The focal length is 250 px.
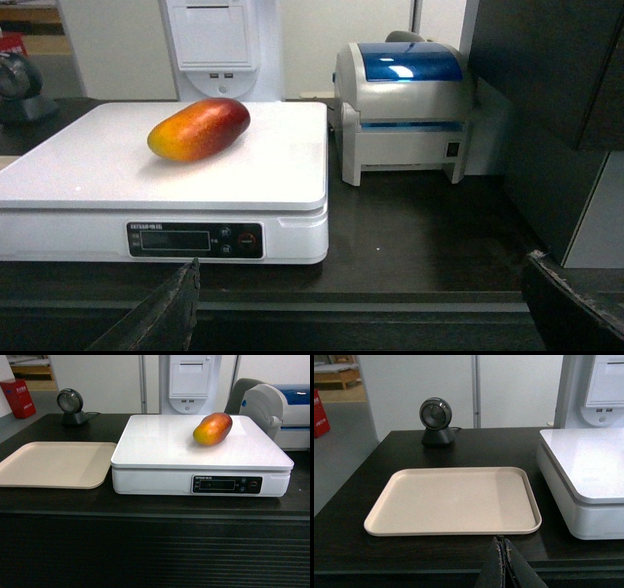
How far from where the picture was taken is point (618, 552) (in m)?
0.347

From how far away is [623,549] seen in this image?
0.351 metres

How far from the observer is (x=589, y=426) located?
2.074 ft

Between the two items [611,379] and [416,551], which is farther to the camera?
[611,379]

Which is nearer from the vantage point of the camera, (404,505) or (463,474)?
(404,505)

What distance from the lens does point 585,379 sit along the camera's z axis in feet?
1.857

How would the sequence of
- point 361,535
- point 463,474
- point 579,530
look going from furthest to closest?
point 463,474 → point 361,535 → point 579,530

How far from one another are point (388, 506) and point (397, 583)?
15.3 cm

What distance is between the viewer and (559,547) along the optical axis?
0.362 meters

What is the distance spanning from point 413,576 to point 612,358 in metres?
0.584

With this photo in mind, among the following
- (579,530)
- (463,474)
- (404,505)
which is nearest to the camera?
(579,530)

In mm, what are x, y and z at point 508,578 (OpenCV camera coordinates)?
(13, 35, 78)

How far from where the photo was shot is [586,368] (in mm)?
558

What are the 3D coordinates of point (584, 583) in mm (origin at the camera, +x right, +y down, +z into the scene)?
(173, 169, 352)

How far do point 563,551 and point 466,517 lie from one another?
172mm

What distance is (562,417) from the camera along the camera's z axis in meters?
0.651

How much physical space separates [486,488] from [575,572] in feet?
0.766

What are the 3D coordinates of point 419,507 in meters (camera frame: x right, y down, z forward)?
(-0.094, 0.069, 0.472)

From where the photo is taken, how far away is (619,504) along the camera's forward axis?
332mm

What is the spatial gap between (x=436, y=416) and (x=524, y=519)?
1.387 ft

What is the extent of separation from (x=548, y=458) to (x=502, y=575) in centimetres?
43.9

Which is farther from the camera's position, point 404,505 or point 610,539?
point 404,505

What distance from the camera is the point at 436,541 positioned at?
0.393m
